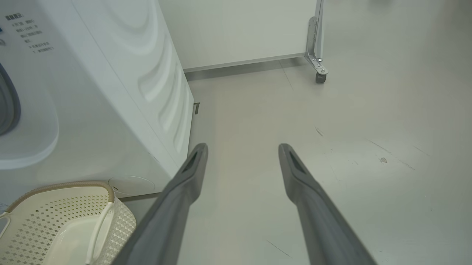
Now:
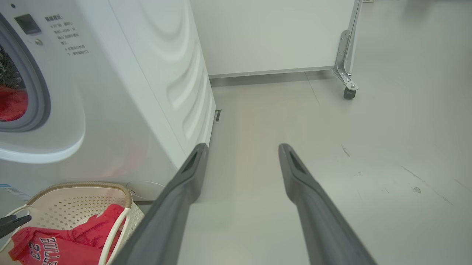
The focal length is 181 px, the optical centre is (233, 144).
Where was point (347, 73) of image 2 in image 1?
[318, 58]
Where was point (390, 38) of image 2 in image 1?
[357, 23]
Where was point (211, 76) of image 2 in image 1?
[186, 70]
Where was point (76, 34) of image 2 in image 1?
[39, 31]
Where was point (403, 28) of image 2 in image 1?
[370, 12]
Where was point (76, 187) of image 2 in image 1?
[56, 190]
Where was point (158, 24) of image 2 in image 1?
[123, 18]
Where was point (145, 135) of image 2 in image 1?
[120, 129]
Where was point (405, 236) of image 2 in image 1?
[375, 202]
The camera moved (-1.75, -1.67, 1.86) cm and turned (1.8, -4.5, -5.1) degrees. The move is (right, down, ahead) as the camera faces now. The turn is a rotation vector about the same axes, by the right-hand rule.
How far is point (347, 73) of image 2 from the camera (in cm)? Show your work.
Same point in image 1: (318, 58)
Lens distortion: small
With the camera's turn undone = (318, 58) rotated by (-1.8, 4.5, 5.1) degrees = (342, 70)
Parallax in x = 342 - 347 = -5 px, too small to triangulate
Depth by eye: about 83.8 cm
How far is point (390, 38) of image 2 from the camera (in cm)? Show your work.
Same point in image 1: (357, 23)
Lens distortion: too large to triangulate
Depth by eye: about 111.8 cm
